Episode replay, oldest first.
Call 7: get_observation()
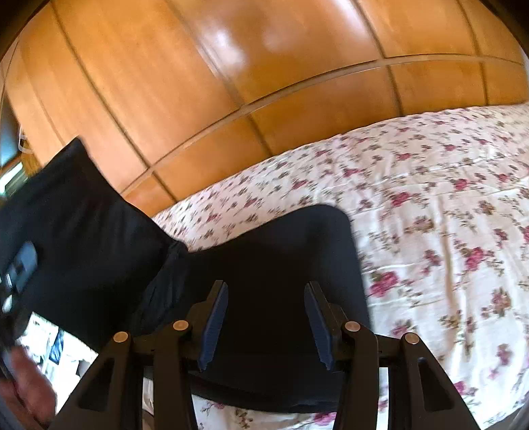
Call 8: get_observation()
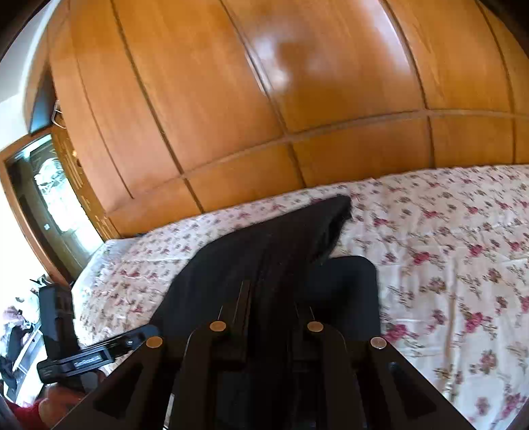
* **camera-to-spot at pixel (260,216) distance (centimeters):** 50.7
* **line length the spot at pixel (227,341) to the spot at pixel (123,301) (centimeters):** 51.2
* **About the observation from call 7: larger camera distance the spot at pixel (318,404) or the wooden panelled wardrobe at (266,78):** wooden panelled wardrobe at (266,78)
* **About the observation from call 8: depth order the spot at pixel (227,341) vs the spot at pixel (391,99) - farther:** spot at pixel (391,99)
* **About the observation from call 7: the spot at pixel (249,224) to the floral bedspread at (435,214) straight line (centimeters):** 27.3
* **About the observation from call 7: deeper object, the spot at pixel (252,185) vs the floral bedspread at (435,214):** spot at pixel (252,185)
